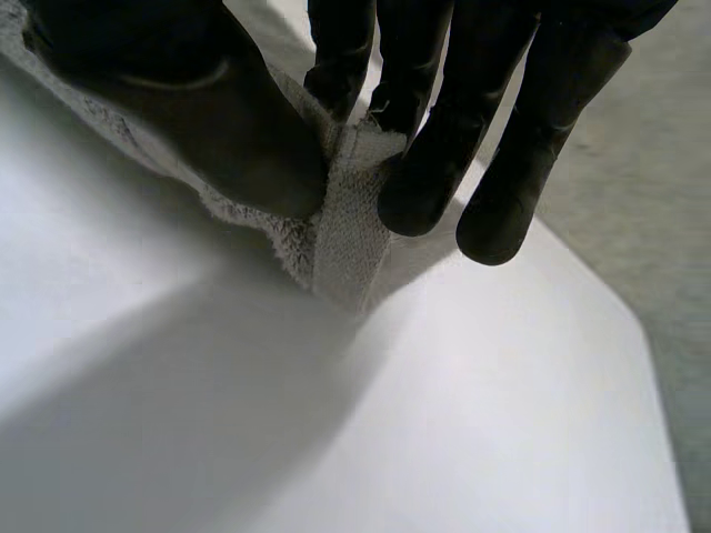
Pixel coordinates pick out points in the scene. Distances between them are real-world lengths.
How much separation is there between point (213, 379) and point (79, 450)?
5.2cm

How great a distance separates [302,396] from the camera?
0.197 metres

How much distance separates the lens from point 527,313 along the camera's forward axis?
39.4 centimetres

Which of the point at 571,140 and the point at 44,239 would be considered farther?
the point at 571,140

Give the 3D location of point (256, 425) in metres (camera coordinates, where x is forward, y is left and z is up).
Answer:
(0.175, 0.038, -0.065)

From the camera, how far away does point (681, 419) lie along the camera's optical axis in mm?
650

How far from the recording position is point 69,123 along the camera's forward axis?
0.677 feet

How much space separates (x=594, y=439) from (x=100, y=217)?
35.8 centimetres

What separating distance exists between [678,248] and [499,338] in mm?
409

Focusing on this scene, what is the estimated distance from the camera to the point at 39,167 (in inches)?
7.28

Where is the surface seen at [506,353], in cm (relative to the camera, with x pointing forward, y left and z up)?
(32.6, -11.5, -6.8)

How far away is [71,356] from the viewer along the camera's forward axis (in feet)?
0.495

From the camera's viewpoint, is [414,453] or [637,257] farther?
[637,257]

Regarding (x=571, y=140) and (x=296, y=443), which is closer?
(x=296, y=443)

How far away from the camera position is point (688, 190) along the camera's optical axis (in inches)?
21.62

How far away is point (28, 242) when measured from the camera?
164 millimetres
